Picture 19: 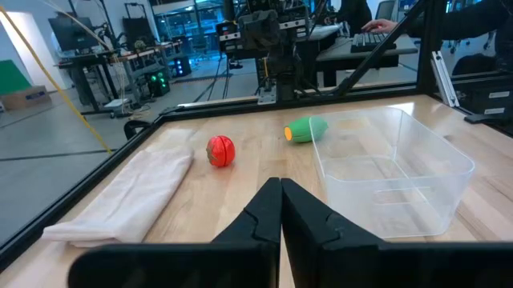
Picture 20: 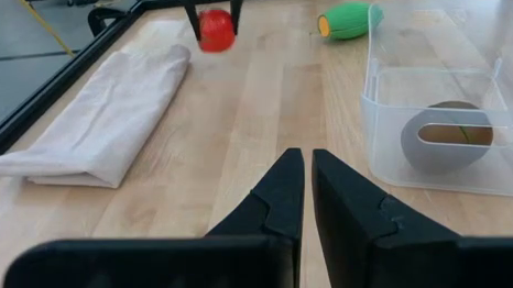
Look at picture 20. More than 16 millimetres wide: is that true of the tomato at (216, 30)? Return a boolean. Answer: True
